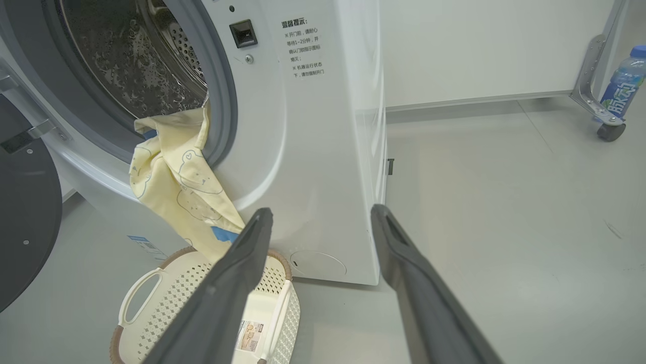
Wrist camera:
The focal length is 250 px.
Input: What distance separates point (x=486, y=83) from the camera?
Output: 76.1cm
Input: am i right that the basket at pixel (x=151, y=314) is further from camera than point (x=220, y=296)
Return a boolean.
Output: true
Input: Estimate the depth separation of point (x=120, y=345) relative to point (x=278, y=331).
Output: 6.1cm
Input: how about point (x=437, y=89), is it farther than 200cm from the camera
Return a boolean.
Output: false
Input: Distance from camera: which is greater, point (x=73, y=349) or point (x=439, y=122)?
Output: point (x=439, y=122)
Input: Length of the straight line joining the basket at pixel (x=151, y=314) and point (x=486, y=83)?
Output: 105.3cm
